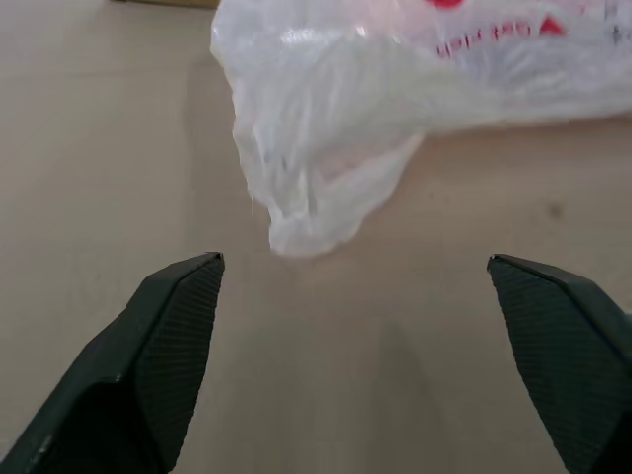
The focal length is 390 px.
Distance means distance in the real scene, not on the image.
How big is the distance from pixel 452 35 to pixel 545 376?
0.444 ft

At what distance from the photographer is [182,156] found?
0.575ft

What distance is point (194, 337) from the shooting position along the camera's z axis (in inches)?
3.08

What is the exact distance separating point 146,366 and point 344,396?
5.7 cm

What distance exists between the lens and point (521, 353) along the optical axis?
0.086m

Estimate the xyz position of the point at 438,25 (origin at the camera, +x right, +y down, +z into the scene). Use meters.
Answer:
(0.049, -0.086, 0.155)

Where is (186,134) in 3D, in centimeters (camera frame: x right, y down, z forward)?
(-6.2, -5.0, 18.4)

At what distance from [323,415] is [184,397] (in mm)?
40

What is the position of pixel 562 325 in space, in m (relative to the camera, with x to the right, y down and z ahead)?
(0.045, 0.016, 0.071)

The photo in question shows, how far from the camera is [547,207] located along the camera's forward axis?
15.5 cm

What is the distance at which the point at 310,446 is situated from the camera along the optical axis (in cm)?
9.3

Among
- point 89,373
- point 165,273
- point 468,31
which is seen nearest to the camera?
point 89,373

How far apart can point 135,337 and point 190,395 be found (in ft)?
0.073

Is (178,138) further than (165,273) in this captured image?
Yes

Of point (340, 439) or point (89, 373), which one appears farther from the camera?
point (340, 439)

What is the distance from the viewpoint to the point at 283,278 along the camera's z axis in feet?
0.414

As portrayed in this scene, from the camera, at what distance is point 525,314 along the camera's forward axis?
8.4 cm

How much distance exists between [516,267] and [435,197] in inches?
2.52

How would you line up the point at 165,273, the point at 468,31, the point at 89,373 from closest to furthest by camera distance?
the point at 89,373 → the point at 165,273 → the point at 468,31

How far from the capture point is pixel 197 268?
84 mm

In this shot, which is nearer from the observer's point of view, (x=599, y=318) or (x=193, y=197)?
(x=599, y=318)

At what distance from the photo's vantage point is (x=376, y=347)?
10.9 centimetres

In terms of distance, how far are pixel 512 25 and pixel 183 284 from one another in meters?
0.165
